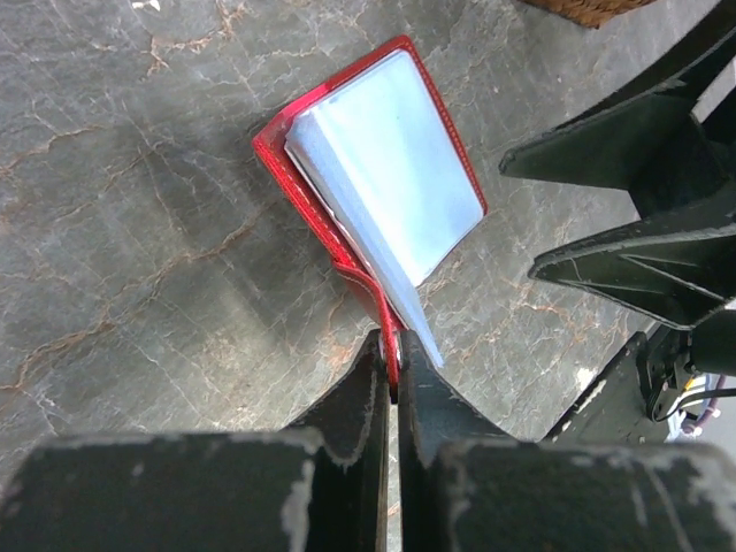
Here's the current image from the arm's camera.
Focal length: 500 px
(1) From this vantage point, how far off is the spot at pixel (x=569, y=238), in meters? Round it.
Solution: 0.34 meters
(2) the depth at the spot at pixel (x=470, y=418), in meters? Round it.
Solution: 0.08 meters
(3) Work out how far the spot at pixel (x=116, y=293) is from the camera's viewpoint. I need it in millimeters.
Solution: 171 millimeters
